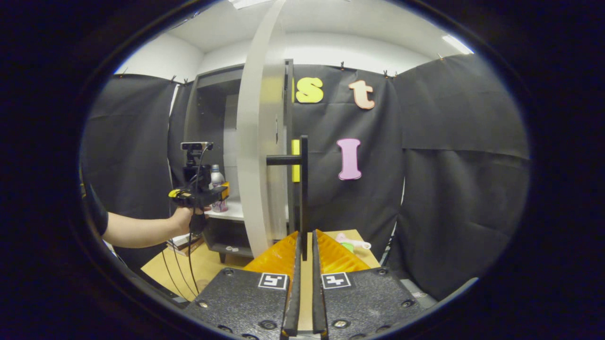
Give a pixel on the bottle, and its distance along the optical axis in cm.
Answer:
[217,177], 41.5 cm

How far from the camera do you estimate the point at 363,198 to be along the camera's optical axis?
813mm

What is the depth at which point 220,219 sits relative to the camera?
49.2 centimetres

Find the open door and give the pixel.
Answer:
(257, 156)

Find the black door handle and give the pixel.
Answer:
[302, 189]

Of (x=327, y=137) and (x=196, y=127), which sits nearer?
(x=196, y=127)

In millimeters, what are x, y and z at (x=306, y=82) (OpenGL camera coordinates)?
(11, 618, -754)

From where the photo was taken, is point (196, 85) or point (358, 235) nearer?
point (196, 85)

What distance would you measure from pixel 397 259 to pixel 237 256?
1029 mm

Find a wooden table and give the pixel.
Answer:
(205, 263)

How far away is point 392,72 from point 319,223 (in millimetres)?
1248

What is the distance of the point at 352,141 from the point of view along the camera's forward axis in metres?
0.775

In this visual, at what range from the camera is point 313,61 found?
0.727 meters

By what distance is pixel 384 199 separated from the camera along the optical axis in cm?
79.9

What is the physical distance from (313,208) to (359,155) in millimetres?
423

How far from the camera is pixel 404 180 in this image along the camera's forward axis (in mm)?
769

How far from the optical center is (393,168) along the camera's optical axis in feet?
2.527

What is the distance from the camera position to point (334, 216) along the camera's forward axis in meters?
0.840

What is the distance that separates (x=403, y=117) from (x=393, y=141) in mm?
188

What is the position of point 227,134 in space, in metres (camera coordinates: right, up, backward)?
(-0.307, 0.178, -0.535)

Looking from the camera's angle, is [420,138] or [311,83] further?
[311,83]
